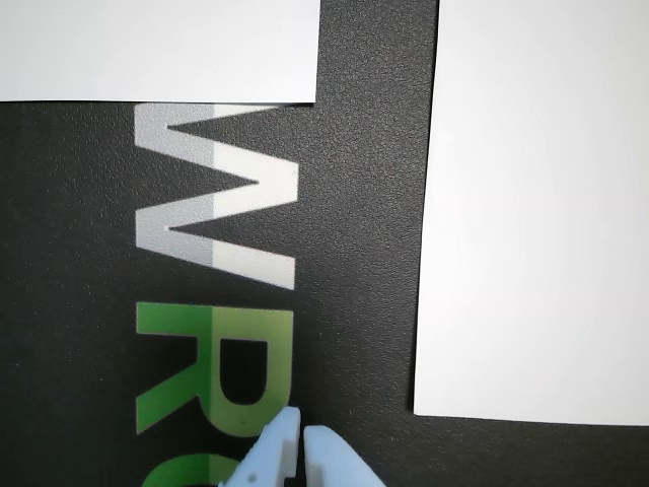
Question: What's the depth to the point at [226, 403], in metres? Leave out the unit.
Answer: 0.144

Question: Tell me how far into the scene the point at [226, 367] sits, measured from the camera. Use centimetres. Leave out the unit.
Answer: 14.3

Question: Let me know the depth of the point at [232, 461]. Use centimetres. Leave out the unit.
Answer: 14.6

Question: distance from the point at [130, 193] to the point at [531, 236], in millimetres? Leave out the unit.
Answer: 153

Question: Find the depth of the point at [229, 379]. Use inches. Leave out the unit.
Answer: 5.6

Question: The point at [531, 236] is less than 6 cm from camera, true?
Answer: no

